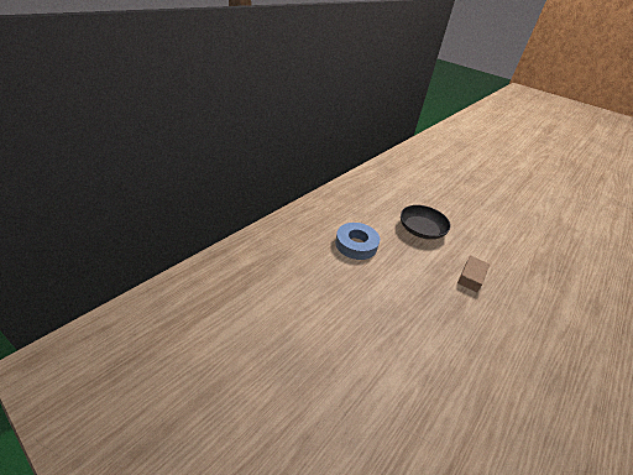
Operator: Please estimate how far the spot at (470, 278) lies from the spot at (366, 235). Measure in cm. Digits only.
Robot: 16.6
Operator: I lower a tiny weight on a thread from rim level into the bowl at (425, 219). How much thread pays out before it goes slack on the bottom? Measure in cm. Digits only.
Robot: 1.7
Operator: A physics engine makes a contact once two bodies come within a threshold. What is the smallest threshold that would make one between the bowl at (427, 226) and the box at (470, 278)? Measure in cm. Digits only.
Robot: 5.3
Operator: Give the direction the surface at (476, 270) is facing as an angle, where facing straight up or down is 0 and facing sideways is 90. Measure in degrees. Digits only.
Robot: 0
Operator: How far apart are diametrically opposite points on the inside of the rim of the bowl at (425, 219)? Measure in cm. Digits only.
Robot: 8.3
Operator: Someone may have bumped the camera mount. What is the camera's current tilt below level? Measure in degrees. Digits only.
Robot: 41
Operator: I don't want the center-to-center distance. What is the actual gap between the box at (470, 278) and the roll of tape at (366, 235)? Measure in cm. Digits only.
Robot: 12.8
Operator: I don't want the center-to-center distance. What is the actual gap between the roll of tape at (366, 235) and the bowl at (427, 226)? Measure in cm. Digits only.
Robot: 5.6
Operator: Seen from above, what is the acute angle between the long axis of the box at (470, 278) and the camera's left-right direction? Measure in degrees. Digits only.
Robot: 57
